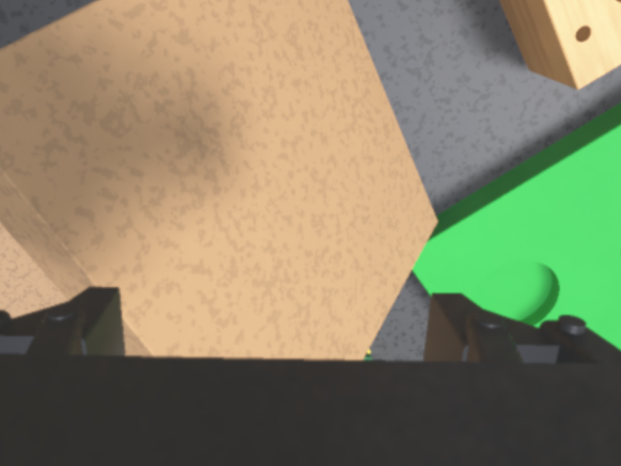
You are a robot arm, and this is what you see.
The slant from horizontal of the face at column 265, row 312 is 52°.
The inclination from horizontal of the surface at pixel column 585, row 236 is 0°.
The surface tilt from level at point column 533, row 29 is 90°.
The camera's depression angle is 61°.
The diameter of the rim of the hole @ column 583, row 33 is 6 mm.
